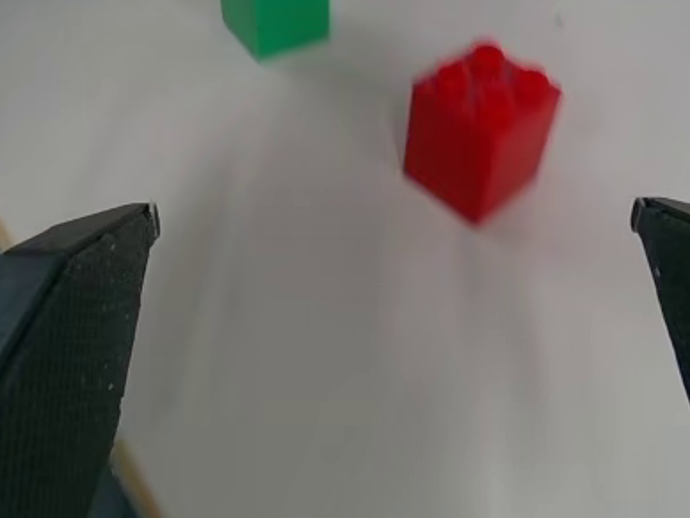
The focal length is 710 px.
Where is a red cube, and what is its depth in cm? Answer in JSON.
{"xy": [481, 114], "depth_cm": 19.2}
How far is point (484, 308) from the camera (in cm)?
19.1
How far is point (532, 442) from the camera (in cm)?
16.4
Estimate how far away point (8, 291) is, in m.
0.070
